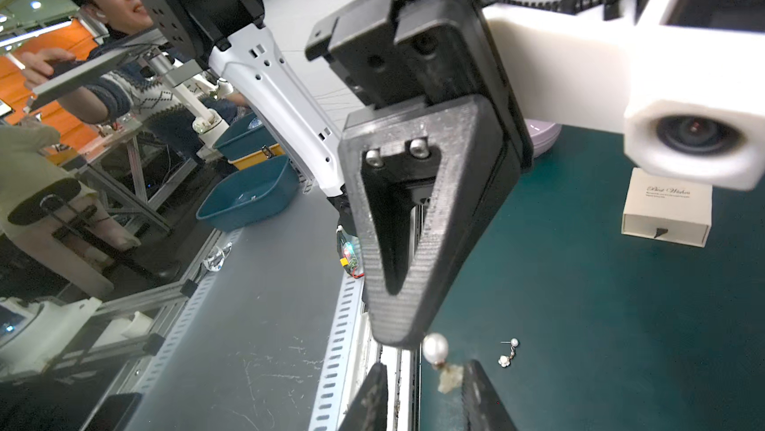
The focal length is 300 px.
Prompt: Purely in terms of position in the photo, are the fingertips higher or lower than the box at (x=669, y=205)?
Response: Lower.

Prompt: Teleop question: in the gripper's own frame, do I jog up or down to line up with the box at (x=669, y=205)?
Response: Down.

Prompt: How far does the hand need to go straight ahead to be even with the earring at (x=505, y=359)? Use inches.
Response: 6.6 inches.

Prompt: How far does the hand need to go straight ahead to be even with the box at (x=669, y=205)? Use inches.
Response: 10.1 inches.

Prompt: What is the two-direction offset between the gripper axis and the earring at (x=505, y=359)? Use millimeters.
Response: 102 millimeters to the right, 198 millimeters down.

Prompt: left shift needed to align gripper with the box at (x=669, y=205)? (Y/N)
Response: N.

